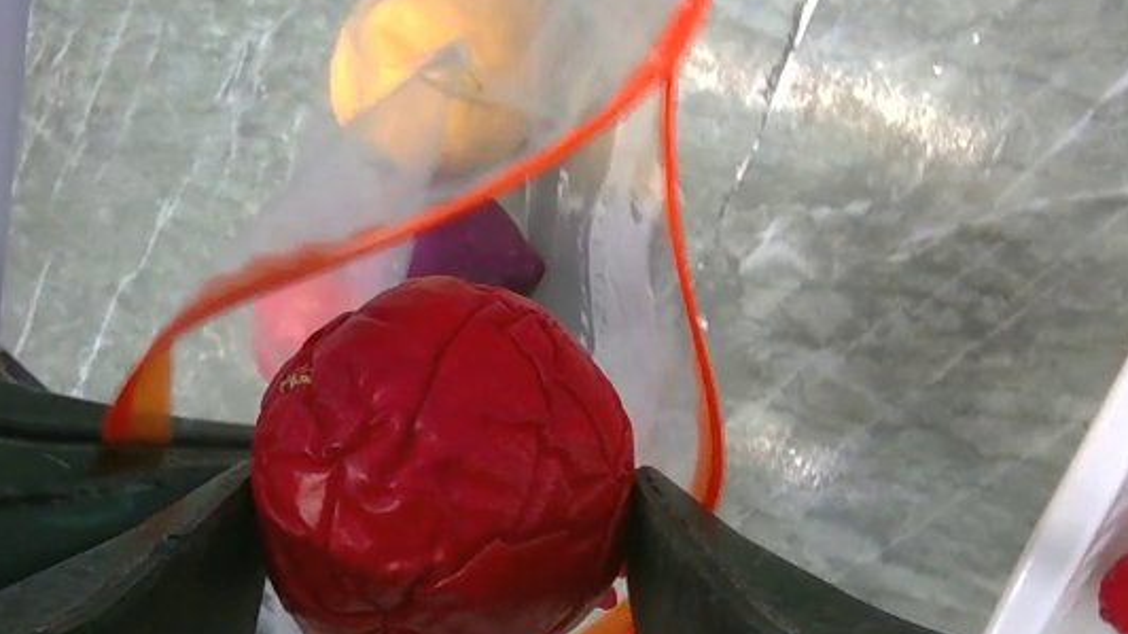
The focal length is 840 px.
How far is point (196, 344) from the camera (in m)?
0.496
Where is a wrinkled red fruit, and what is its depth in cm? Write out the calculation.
Pixel: (442, 463)
Opposite edges: (270, 566), (615, 393)
Size in the image = √((615 − 270)² + (566 − 393)²) = 386 px
Real size ≈ 5.9 cm
Distance = focal length × real size / size in the image = 840 × 5.9 / 386 = 12.8 cm
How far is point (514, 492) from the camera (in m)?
0.117
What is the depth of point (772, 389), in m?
0.295
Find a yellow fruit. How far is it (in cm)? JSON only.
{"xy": [473, 7], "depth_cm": 34.5}
